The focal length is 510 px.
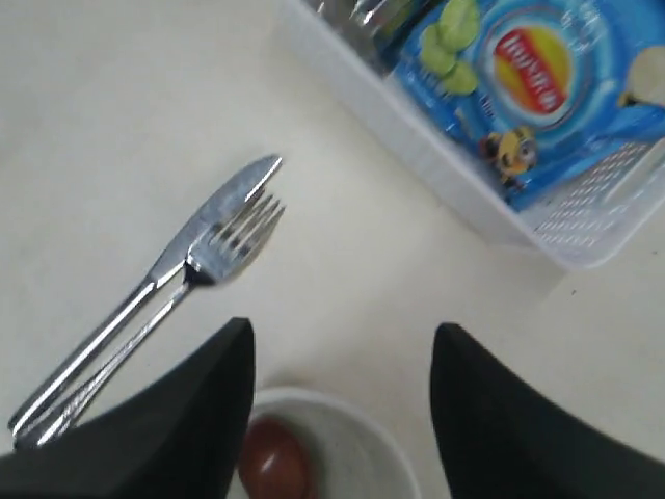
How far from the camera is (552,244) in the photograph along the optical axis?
266 mm

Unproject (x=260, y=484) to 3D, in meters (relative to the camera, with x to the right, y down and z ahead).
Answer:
(-0.036, 0.130, 0.264)

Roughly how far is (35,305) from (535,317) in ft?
0.95

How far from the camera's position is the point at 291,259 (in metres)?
0.30

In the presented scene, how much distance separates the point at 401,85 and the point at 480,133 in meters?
0.06

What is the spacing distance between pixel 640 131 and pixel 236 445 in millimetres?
217

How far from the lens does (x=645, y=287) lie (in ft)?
0.98

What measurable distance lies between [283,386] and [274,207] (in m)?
0.10

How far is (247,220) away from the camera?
0.981 feet

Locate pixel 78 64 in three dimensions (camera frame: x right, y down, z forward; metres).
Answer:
(-0.149, -0.097, 0.305)

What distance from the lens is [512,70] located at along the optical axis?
0.827 feet

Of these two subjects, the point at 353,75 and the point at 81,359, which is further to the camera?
the point at 81,359

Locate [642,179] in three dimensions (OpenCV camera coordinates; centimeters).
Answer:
(15.9, -2.6, 26.4)

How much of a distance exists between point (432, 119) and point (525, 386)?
237mm

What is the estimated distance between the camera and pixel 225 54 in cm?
30.5

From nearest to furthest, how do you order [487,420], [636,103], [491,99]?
[487,420], [636,103], [491,99]

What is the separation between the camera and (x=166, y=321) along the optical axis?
298mm

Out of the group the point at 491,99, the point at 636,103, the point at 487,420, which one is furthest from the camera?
the point at 491,99

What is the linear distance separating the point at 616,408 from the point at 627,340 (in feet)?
0.13

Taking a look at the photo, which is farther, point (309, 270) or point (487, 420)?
point (309, 270)

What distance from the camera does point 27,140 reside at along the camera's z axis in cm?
30.3

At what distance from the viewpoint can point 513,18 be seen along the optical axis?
0.792 ft
